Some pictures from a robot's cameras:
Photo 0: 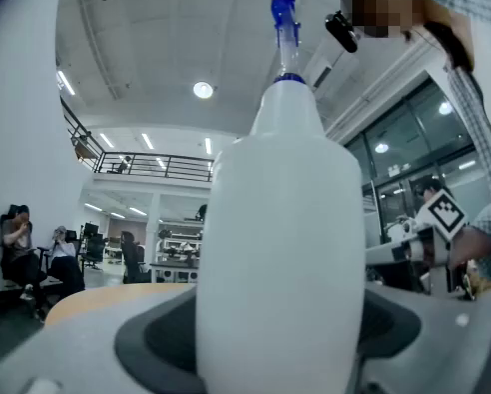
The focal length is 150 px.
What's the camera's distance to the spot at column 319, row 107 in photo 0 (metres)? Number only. 4.08
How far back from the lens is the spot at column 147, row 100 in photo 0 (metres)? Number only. 4.12
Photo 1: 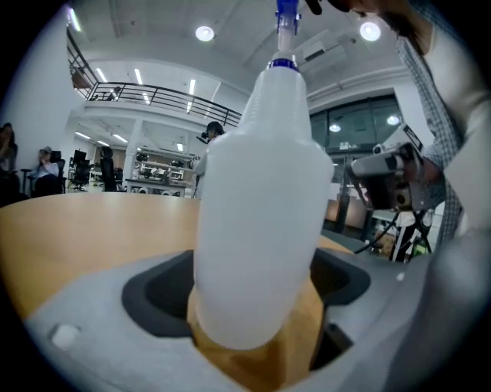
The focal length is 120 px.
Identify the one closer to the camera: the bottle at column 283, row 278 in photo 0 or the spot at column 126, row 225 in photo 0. bottle at column 283, row 278 in photo 0
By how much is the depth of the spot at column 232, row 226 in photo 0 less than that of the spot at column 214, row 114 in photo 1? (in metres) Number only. 3.17
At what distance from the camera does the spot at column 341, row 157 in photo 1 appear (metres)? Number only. 2.91
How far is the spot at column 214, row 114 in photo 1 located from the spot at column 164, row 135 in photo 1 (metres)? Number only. 1.84
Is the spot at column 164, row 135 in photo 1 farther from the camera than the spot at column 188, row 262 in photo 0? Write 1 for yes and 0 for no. 1
